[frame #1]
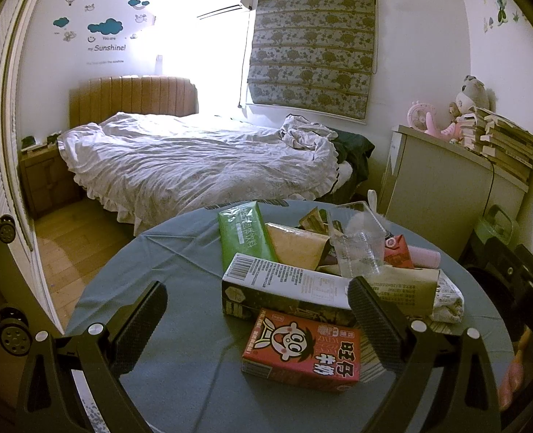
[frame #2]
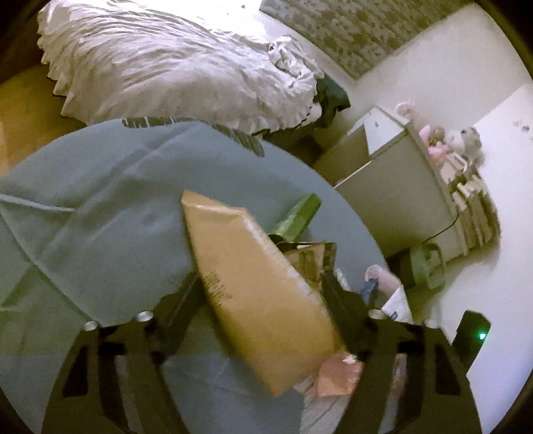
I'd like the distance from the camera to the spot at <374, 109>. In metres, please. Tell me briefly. Close to 1.168 m.
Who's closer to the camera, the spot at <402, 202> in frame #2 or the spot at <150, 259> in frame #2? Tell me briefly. The spot at <150, 259> in frame #2, it seems.
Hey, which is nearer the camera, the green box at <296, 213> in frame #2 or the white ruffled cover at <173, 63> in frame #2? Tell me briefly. That would be the green box.
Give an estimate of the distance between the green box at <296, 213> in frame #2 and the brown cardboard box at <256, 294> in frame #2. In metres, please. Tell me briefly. It's about 0.092 m.
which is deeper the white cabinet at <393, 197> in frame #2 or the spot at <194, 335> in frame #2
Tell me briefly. The white cabinet at <393, 197> in frame #2 is farther.
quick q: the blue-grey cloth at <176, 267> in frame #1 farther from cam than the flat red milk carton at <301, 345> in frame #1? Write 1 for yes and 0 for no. 1
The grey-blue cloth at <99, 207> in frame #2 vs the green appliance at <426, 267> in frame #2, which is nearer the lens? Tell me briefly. It's the grey-blue cloth.
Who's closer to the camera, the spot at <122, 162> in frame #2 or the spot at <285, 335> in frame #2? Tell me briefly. The spot at <285, 335> in frame #2, I think.
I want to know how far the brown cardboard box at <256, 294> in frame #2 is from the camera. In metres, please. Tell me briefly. About 0.103 m.
